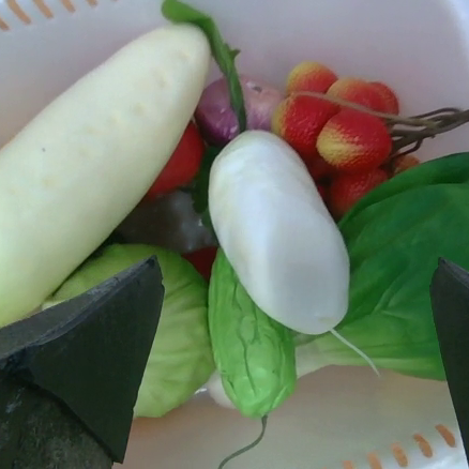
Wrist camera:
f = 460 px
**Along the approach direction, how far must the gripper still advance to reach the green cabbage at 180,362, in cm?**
1.1 centimetres

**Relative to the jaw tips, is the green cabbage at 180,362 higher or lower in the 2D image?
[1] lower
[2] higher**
1

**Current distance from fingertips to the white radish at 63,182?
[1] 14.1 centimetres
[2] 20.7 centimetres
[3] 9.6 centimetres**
1

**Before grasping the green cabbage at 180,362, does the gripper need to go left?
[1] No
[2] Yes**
2

